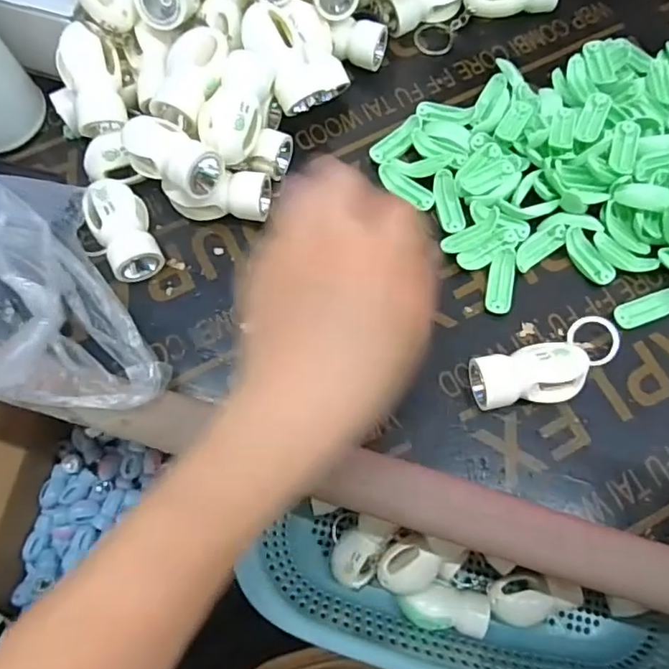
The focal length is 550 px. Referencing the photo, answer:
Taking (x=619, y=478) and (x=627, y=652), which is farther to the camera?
(x=627, y=652)

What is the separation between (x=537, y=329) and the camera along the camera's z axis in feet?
1.105

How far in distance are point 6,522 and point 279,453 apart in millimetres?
796

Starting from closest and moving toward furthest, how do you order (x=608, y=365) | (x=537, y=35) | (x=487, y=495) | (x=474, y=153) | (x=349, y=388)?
(x=349, y=388), (x=487, y=495), (x=608, y=365), (x=474, y=153), (x=537, y=35)

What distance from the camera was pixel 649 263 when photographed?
0.334 meters

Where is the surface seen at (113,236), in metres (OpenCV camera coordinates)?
(-0.132, -0.059, 0.341)

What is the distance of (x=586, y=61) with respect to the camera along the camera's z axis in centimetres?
37.8

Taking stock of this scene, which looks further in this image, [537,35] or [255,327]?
[537,35]

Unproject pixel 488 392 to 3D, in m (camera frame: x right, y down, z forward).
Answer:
(0.085, 0.032, 0.300)

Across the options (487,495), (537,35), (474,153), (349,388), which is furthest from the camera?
(537,35)

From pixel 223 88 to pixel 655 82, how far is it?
29.2 centimetres

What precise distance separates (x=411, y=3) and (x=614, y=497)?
1.153ft

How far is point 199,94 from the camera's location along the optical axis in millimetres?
340

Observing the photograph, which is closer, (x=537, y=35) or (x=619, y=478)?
(x=619, y=478)

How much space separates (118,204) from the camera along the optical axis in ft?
1.130

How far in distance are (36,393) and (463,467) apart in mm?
238

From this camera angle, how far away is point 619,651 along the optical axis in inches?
15.80

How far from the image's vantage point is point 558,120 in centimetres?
35.4

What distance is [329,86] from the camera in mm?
369

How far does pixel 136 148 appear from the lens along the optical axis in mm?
329

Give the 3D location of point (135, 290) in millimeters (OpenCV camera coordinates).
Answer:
(-124, -28, 354)

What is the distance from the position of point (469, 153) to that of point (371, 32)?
111mm

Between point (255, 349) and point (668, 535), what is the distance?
0.823ft
